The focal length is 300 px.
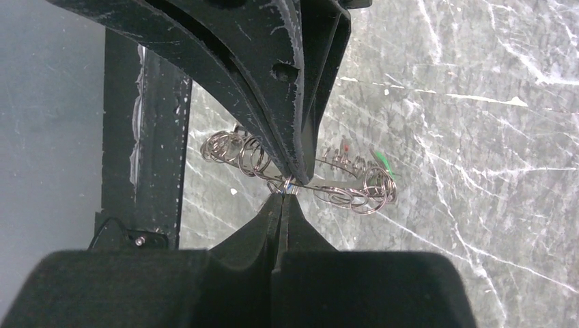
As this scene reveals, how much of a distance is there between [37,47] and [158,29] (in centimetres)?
47.3

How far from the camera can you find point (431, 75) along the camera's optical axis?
0.373 m

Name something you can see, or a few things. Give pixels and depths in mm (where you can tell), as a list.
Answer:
- red key (346, 146): 396 mm
- green key (384, 160)
- keyring (356, 192)

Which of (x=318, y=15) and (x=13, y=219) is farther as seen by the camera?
(x=13, y=219)

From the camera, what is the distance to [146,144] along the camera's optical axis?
41.1cm

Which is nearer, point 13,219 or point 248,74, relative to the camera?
point 248,74

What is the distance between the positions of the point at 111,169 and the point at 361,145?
352mm

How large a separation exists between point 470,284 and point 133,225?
0.493m

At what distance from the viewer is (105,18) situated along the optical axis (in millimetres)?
66

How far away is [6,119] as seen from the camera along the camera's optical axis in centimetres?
42.1

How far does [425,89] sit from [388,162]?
103 millimetres

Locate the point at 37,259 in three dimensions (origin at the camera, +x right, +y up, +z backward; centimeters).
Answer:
(-40.0, -15.0, -45.5)

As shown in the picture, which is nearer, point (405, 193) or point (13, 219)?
point (405, 193)

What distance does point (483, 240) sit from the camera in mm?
404

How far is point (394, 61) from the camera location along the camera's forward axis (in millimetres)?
373

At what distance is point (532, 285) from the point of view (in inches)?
16.11

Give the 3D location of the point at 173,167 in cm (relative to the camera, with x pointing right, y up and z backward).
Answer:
(-17.0, -0.7, -41.6)

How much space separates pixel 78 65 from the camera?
0.399 meters
